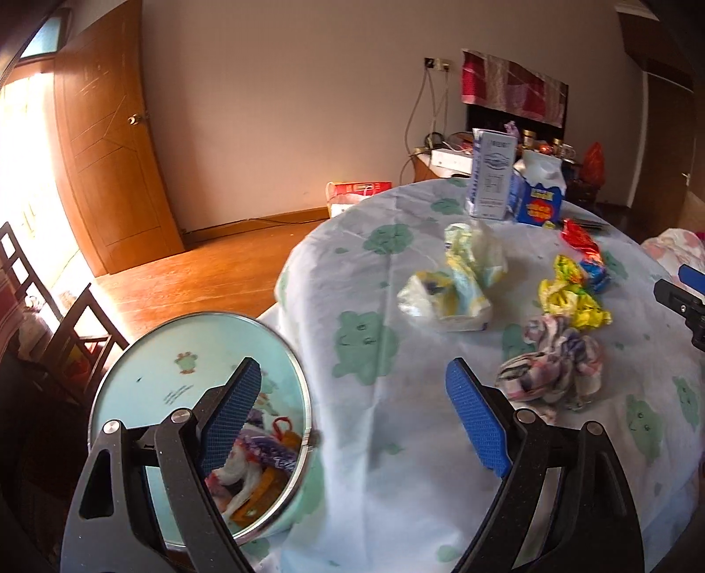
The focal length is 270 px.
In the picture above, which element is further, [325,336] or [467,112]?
[467,112]

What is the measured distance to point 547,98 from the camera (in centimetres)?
116.8

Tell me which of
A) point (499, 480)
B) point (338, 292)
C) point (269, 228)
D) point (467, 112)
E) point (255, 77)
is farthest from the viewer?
point (269, 228)

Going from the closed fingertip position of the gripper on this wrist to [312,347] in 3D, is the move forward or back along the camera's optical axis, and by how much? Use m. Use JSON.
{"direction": "forward", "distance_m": 0.066}

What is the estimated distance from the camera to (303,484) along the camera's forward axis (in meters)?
0.132

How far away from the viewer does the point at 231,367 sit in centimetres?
28.8

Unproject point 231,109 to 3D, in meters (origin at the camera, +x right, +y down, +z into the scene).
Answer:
(-0.708, -1.049, 1.208)

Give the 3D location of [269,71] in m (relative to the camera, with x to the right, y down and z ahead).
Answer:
(-0.472, -1.235, 1.114)

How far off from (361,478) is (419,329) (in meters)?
0.117

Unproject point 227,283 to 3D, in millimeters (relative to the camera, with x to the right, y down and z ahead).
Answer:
(-652, -32, 1308)

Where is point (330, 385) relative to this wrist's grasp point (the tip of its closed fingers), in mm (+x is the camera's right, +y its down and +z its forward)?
(-14, 27, 37)

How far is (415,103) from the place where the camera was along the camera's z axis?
1.360m

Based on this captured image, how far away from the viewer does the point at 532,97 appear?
1.175 metres

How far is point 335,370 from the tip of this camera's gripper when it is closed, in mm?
50

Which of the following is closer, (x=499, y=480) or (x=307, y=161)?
(x=499, y=480)

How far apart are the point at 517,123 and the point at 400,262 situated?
1835mm

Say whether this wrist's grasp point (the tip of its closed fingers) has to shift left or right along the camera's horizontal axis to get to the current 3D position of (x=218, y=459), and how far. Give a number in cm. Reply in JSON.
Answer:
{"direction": "left", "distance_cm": 4.1}

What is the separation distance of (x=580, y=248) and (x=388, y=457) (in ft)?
1.212

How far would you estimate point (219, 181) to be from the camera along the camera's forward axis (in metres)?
1.474

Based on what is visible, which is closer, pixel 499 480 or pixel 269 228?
pixel 499 480

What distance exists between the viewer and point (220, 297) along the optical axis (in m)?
1.229

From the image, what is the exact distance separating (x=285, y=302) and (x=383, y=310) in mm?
129

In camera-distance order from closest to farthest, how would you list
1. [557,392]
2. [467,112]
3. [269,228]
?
[557,392], [467,112], [269,228]

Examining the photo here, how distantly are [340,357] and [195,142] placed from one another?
1721mm

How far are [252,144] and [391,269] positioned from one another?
5.057 ft

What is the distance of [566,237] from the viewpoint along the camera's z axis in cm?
28.8

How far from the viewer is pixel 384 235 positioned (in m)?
0.310
